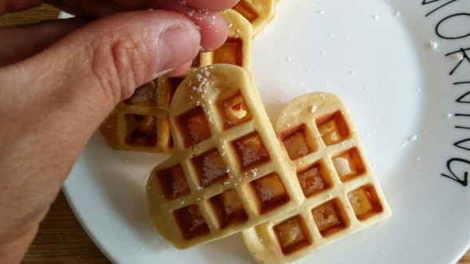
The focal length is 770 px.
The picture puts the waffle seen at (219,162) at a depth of 0.337 m.
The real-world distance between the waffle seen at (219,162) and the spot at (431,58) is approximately 0.119 m.
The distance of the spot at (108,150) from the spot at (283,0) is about 0.113 m.
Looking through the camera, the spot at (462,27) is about 0.379 m away.
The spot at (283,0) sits 0.387 m from the camera.
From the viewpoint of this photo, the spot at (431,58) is 0.380 m away.
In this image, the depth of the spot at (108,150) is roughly 0.357 m.
